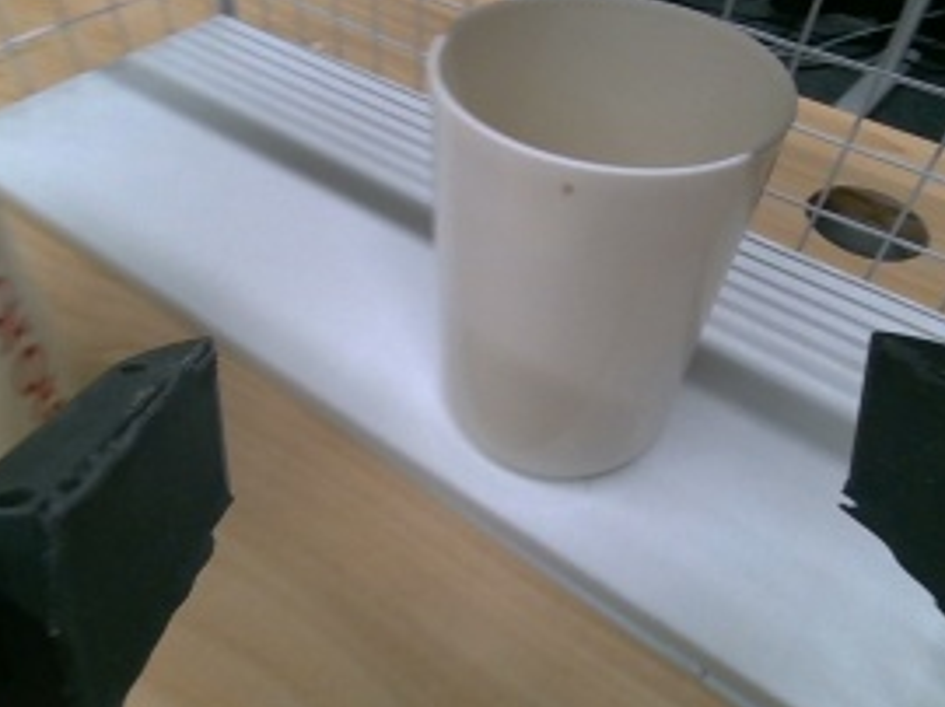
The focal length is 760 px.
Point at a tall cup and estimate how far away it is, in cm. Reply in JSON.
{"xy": [617, 103], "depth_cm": 18.8}
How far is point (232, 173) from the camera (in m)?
0.294
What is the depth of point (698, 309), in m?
0.162
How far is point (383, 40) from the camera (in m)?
0.388
